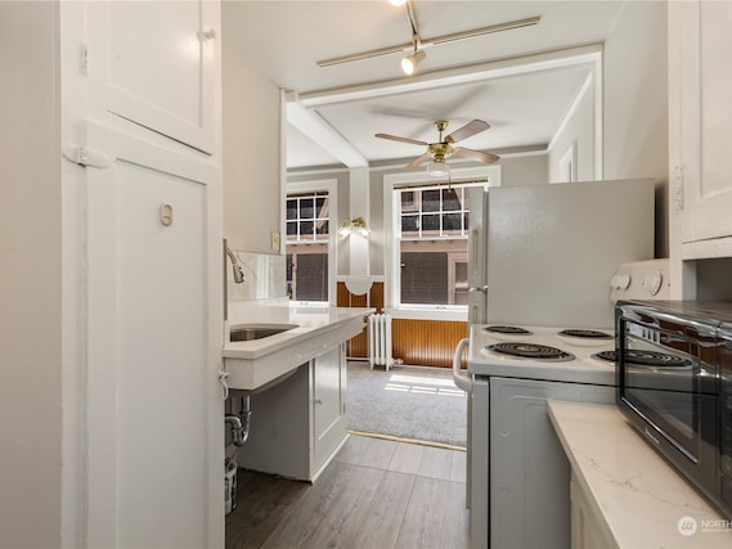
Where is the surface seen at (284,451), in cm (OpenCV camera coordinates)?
(-46, 100, 203)

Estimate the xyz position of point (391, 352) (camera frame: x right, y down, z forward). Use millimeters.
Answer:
(308, 953, 4375)

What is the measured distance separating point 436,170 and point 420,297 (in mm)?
1775

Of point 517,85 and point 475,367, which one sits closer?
point 475,367

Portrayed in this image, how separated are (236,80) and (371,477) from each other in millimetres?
2538

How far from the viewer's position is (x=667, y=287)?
50.4 inches

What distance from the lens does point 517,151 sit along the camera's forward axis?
408cm

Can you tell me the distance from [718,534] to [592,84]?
281cm

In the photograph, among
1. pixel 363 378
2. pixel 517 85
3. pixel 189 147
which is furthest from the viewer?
pixel 363 378

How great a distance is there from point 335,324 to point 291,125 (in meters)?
2.33

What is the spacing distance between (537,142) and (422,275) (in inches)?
75.6

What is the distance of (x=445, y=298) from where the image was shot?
4.41 meters

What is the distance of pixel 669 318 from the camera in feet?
2.37

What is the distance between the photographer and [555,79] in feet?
8.53

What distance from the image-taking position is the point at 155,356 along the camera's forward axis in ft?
3.34

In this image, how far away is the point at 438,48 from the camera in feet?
7.37

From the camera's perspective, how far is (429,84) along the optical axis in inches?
103

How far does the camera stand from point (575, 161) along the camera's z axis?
3.01 m

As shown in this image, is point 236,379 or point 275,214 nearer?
point 236,379

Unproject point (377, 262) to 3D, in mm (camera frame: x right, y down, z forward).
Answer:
(142, -144, 4549)

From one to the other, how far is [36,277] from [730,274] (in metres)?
1.74

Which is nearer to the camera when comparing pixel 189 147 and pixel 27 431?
pixel 27 431

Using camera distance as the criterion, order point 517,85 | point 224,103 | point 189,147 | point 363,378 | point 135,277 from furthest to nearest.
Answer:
1. point 363,378
2. point 517,85
3. point 224,103
4. point 189,147
5. point 135,277
